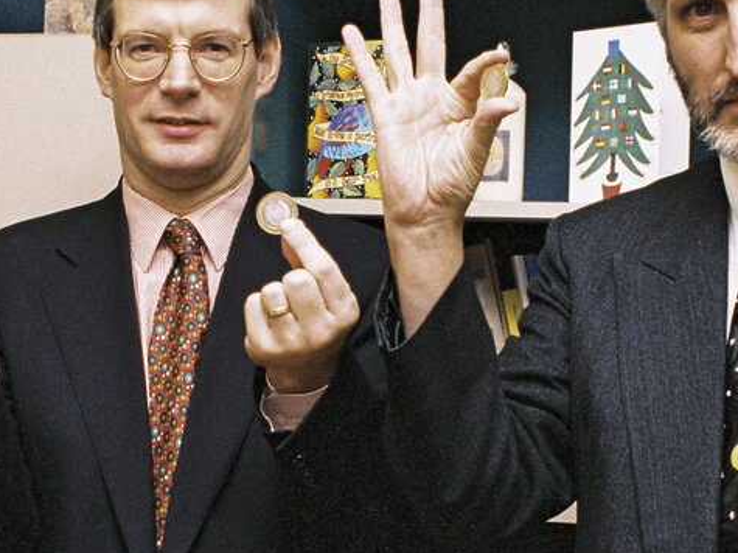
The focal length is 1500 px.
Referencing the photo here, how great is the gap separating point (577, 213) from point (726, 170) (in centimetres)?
17

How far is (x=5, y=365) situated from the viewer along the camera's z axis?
5.73 feet

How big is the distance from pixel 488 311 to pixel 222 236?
2.42 ft

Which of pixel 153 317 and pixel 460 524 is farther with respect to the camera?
pixel 153 317

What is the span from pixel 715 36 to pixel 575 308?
301 mm

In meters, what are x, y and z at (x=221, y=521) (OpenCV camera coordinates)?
(-0.17, 0.28, 1.69)

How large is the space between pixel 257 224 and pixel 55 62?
68cm

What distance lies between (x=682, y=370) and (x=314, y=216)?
0.59 meters

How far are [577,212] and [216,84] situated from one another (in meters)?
0.46

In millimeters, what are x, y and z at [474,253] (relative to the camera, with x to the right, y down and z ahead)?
(172, -36, 2490)

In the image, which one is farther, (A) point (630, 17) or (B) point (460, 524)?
(A) point (630, 17)

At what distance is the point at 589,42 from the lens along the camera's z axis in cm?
234

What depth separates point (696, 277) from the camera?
1.51m

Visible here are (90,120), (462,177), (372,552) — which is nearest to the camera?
(462,177)

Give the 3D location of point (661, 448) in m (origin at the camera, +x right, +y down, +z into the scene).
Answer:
(0.27, 0.16, 1.44)

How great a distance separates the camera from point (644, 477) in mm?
1434

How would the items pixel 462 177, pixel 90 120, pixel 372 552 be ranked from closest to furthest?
pixel 462 177 → pixel 372 552 → pixel 90 120

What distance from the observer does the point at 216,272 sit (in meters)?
1.82

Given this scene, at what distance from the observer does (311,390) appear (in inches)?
59.3

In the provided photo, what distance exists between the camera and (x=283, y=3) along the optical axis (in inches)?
92.8

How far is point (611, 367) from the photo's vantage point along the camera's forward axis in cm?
150

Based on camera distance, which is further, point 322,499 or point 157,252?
point 157,252

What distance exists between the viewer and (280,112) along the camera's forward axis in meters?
2.36
